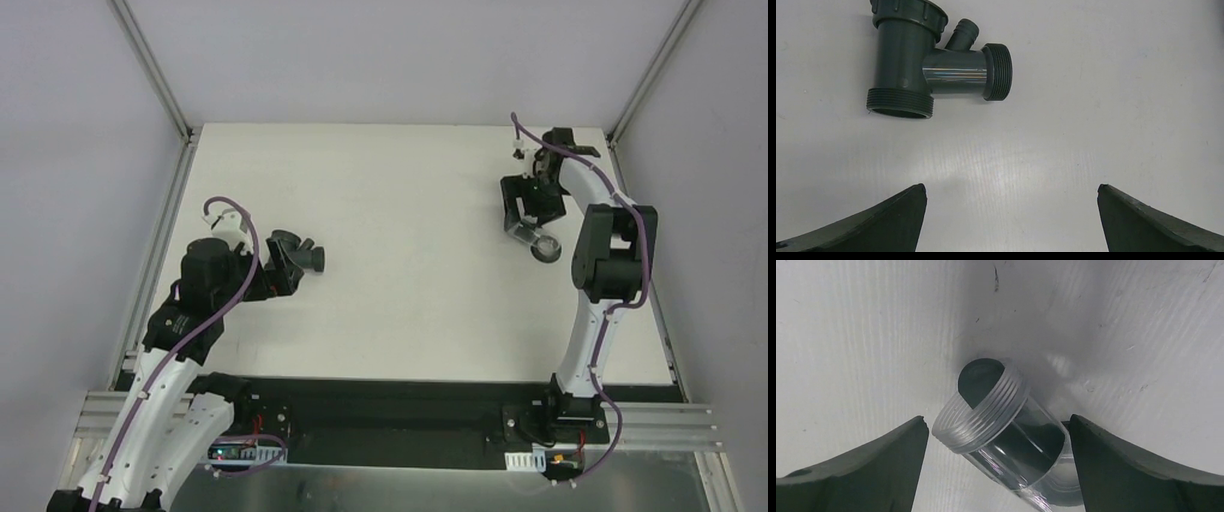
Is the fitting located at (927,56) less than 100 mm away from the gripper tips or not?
nope
